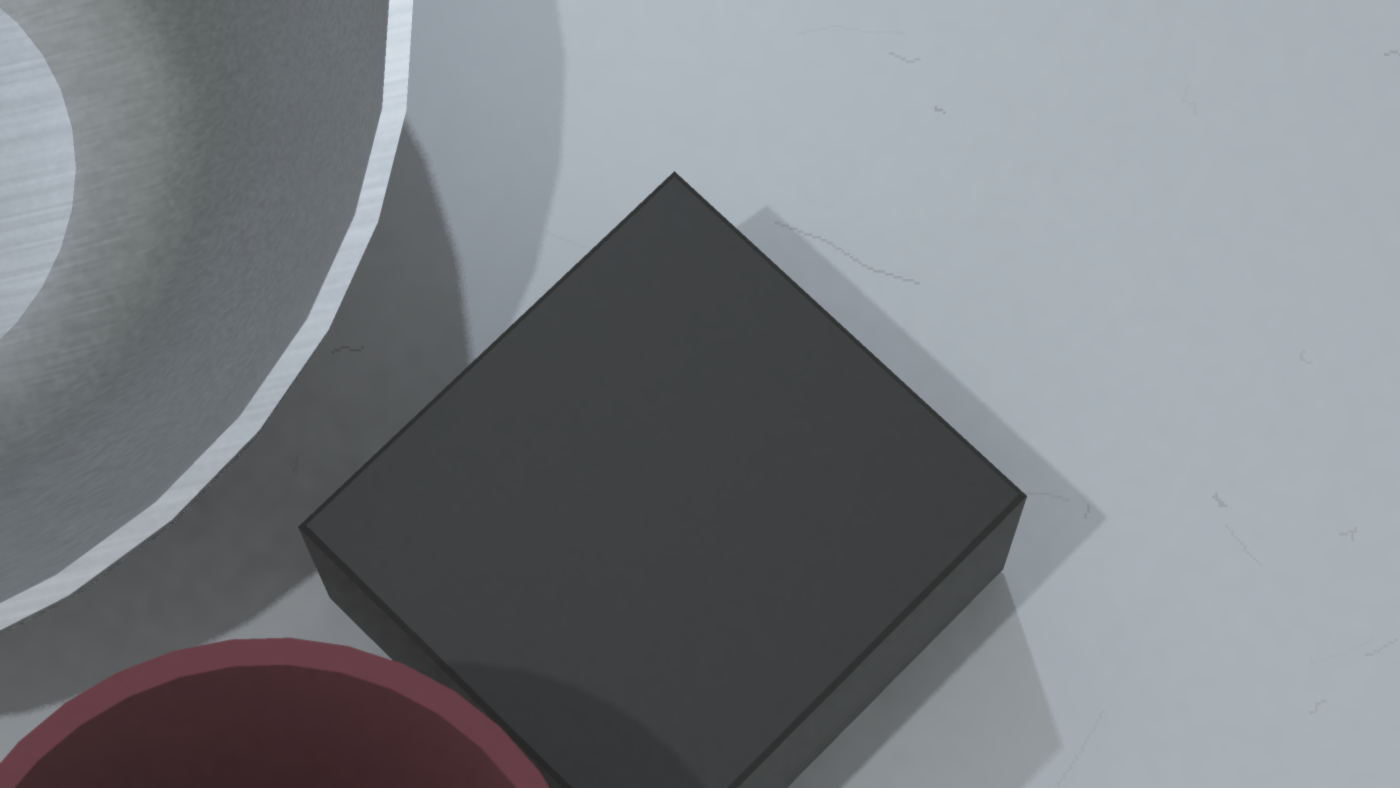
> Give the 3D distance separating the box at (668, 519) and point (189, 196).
9.1 cm.
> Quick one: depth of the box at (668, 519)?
41.8 cm.
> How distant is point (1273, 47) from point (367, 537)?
15.3 cm.
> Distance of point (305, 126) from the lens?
44.8 cm.
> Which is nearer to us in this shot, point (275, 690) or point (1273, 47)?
Point (275, 690).
